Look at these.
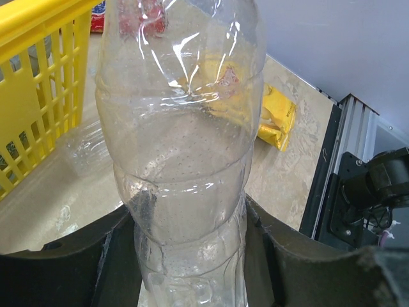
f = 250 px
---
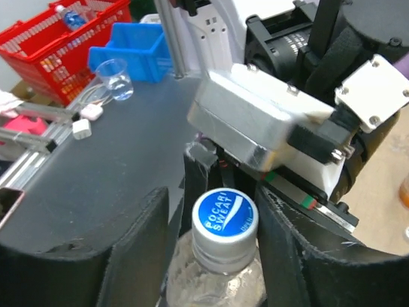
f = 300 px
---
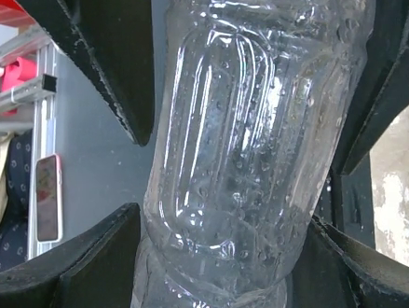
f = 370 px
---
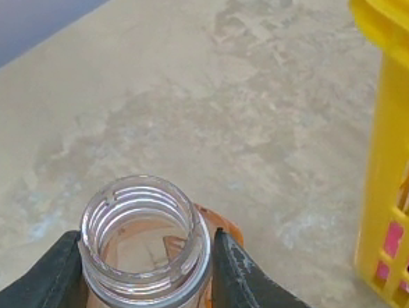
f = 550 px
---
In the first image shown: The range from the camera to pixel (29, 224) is 12.1 inches.
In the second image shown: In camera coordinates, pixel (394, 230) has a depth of 19.8 inches.
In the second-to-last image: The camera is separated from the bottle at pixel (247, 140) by 3.6 inches.
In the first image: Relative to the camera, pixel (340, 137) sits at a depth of 22.7 inches.
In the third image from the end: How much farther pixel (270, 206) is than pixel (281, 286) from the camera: 0.8 inches.
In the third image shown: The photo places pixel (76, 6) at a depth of 3.6 inches.
